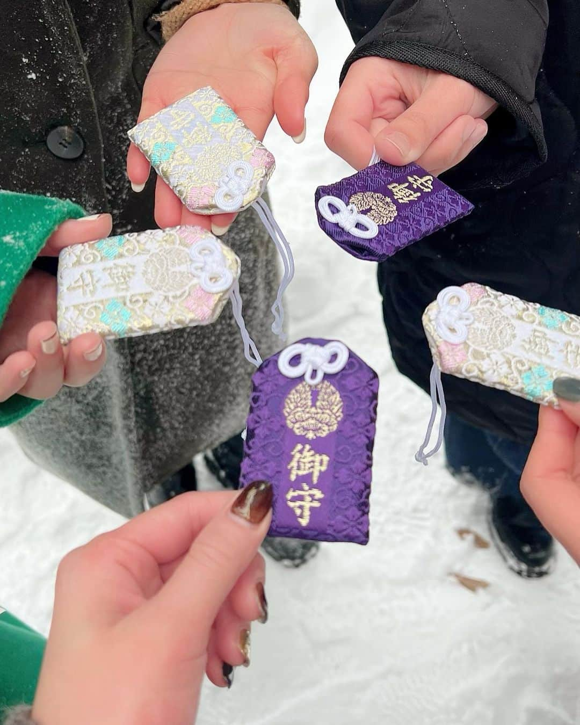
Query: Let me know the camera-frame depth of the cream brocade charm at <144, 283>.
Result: 36.7 centimeters
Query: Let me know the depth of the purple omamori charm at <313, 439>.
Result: 36.1 centimeters
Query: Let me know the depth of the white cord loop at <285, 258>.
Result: 38.8 centimeters
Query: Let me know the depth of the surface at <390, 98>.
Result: 40.4 centimeters
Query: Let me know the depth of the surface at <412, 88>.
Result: 40.2 centimeters
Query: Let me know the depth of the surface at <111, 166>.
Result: 40.2 centimeters
